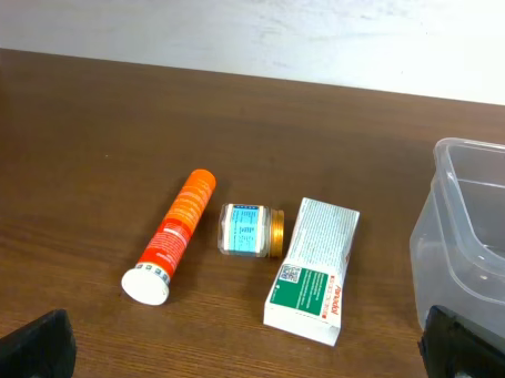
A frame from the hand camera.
**Question:** Sighting down the gripper, is the small jar within 3 centimetres of that line? Reply YES or NO.
**Answer:** NO.

**Question:** can u tell if the orange tube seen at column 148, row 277 is left or right of gripper
**Answer:** left

**Question:** Along the gripper's pointing direction, would the small jar lie beyond a 8 centimetres advance? Reply YES or NO.
**Answer:** YES.

**Question:** Robot self-check: advance 8 centimetres in gripper direction; still short of the orange tube? Reply YES or NO.
**Answer:** YES.

